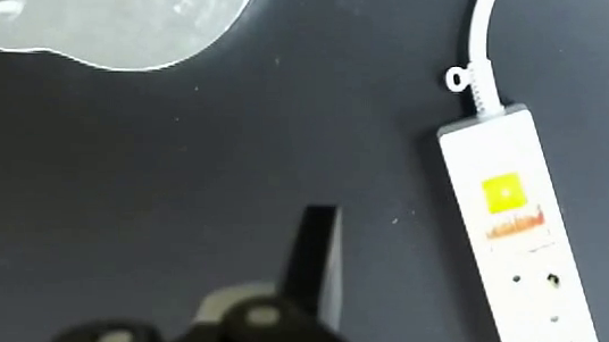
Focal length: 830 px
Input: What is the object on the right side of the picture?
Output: A white power strip
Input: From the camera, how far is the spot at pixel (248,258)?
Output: Estimated at 48.6 cm.
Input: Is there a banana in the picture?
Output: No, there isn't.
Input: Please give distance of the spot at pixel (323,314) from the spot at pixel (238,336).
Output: About 2.2 cm, straight-line.
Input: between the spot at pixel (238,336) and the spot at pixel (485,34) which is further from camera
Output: Probably the spot at pixel (485,34).
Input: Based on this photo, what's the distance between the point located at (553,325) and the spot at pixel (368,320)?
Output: About 10.6 cm.
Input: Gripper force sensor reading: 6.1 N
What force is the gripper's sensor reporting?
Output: The gripper force sensor reads 6.1 N.
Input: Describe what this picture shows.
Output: A dark surface holds a white power strip with a cord on the right and a shiny, pale, curved-edged object at the top left, with blurry dark gripper parts at the bottom.
